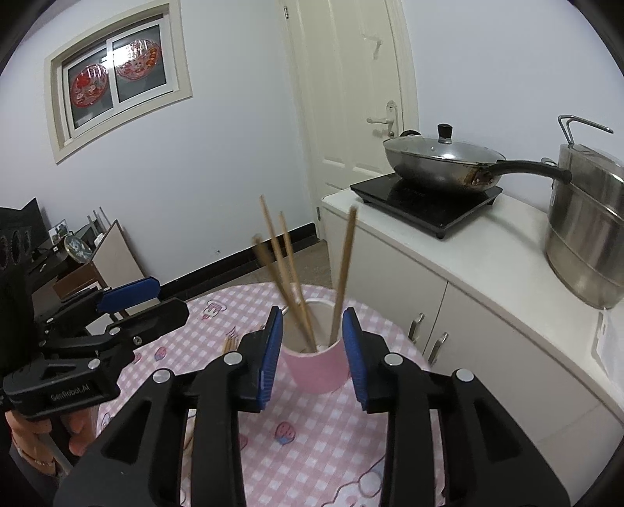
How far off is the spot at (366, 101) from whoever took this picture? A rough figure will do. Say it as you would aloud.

Ninety-two centimetres.

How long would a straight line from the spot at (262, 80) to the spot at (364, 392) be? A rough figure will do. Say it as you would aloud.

One hundred seventy-two centimetres.

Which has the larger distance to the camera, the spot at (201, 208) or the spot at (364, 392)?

The spot at (201, 208).

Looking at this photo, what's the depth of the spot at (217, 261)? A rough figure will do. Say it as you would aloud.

One hundred seventy-one centimetres.

